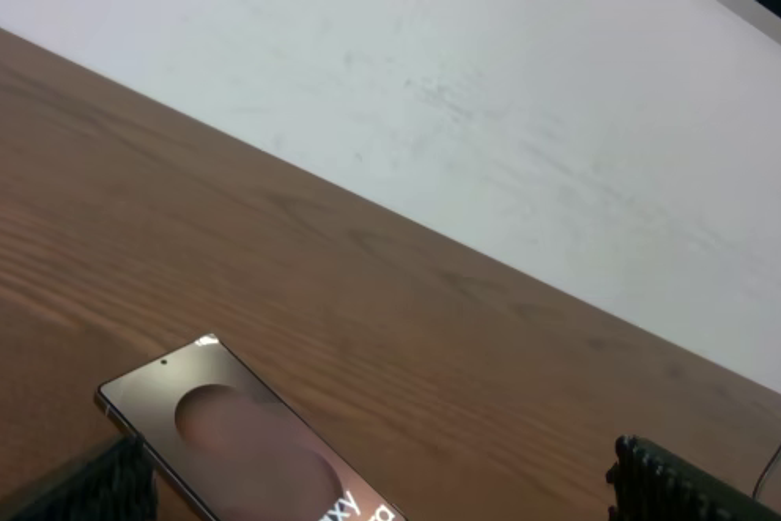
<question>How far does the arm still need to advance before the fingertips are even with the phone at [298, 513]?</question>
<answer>10.4 cm</answer>
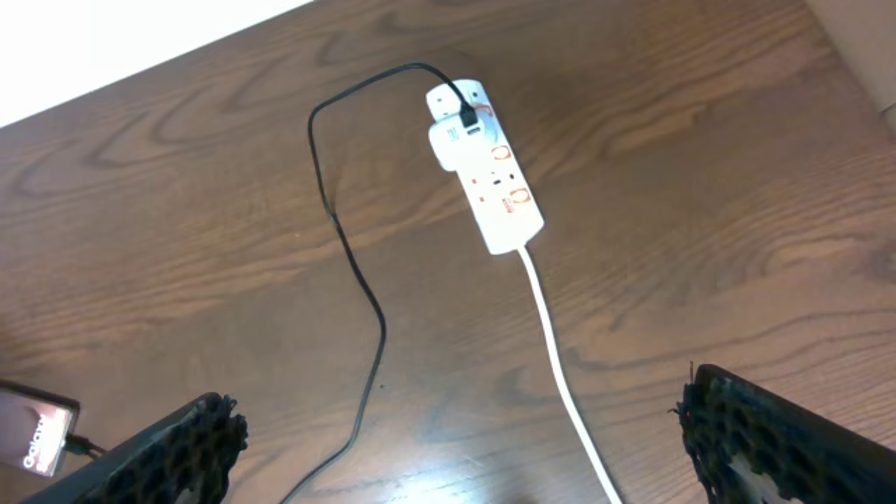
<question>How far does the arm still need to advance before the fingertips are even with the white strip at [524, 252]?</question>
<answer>37.4 cm</answer>
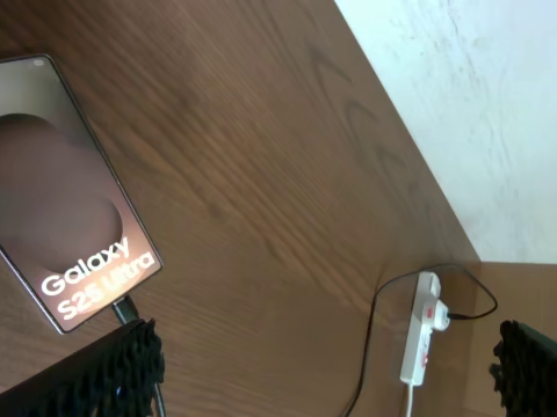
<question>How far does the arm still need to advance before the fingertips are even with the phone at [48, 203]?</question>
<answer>13.8 cm</answer>
